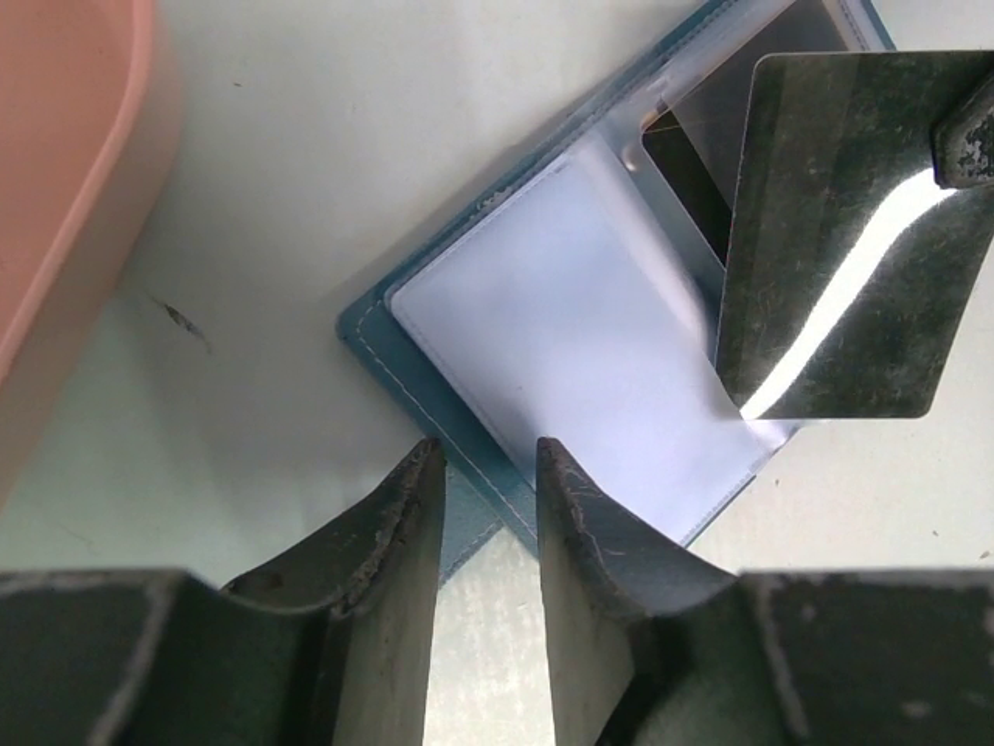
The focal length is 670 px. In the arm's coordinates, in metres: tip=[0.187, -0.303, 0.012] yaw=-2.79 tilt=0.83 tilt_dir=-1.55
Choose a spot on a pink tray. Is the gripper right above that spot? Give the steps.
Pink tray: pixel (8, 100)
Spot straight below the gripper: (483, 452)
Gap right in the image ≈ -0.088 m
Gap up in the image ≈ 0.072 m
Image right, in the arm's axes = (cos(yaw), sin(yaw)) = (cos(-2.79), sin(-2.79)) = (-0.939, -0.344)
Image up, in the arm's axes = (-sin(yaw), cos(yaw)) = (0.344, -0.939)
Move = gap right * image right + gap up * image up = -0.088 * (-0.939, -0.344) + 0.072 * (0.344, -0.939) = (0.107, -0.037) m
Target = tip + move = (0.187, -0.303) + (0.107, -0.037) = (0.294, -0.340) m
Distance to move = sqrt(0.107^2 + (-0.037)^2) = 0.113 m
Lined up (within 0.02 m)? 0.113 >= 0.02, so no
